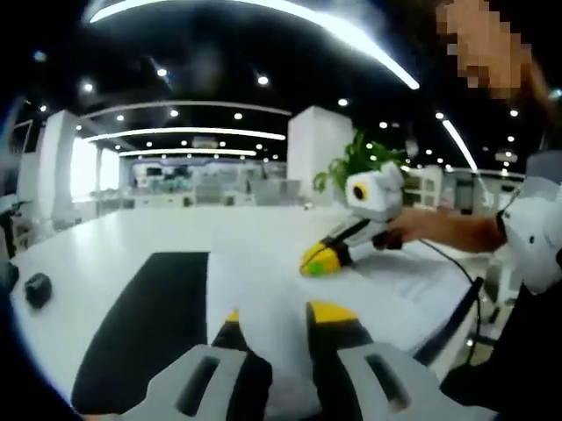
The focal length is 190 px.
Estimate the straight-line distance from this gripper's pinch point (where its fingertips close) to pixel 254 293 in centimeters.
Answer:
9.3

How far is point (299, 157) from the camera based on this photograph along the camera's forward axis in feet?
12.203

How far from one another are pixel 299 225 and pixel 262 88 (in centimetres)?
348.9

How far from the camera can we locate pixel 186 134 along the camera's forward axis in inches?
173.28

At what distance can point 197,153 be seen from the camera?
15.376 ft

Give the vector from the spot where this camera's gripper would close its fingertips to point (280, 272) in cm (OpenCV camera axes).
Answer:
(-0.8, 3.2, 13.7)

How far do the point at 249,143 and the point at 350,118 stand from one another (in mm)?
2933

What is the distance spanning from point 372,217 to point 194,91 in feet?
13.355

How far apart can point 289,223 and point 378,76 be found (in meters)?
3.210

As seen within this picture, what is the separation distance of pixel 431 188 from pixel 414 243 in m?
0.427

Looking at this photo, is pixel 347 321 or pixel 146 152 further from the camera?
pixel 146 152

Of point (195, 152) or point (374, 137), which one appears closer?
point (374, 137)

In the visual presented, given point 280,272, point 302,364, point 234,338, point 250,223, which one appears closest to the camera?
point 234,338

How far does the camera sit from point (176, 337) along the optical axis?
0.110 m

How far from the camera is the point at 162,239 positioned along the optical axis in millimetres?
375

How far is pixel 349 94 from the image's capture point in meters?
2.940

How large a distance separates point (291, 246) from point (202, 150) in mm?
5313

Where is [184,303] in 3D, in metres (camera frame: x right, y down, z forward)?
(-0.110, 0.094, 0.161)

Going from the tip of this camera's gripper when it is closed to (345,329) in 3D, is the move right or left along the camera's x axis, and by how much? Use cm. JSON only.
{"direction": "right", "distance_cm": 2.9}

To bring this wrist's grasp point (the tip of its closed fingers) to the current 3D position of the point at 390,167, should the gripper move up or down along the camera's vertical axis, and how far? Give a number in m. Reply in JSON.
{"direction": "up", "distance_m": 0.117}

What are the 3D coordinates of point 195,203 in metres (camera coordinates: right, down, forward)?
(-1.340, -0.178, 2.469)

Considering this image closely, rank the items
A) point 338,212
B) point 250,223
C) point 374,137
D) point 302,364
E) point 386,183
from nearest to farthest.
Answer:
point 302,364 → point 386,183 → point 250,223 → point 338,212 → point 374,137

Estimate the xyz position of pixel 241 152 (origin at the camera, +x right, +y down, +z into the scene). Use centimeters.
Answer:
(-134.2, -184.0, 511.3)

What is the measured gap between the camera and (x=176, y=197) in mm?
2412

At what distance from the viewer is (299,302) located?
0.185 metres

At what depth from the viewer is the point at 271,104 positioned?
3.567 m

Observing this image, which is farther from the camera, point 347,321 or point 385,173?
point 385,173
